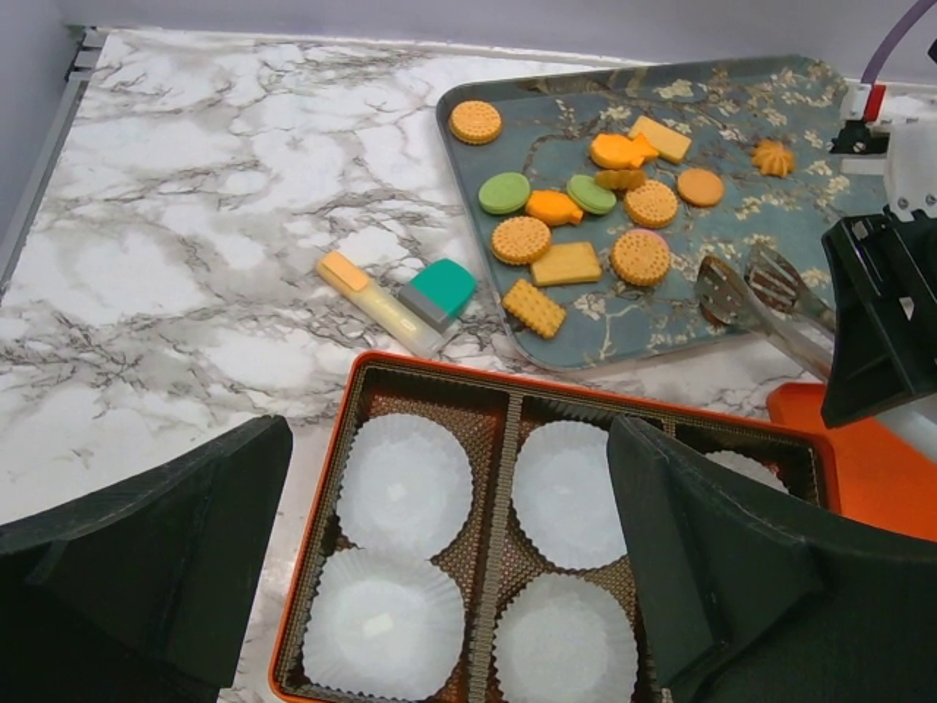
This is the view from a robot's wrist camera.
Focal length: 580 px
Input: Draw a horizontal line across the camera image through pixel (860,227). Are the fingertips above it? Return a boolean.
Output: False.
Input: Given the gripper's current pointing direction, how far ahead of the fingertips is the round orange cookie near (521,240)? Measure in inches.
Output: About 11.4 inches.
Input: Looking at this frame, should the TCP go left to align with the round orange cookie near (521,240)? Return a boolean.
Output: False
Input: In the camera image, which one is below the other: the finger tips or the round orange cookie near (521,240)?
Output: The finger tips.
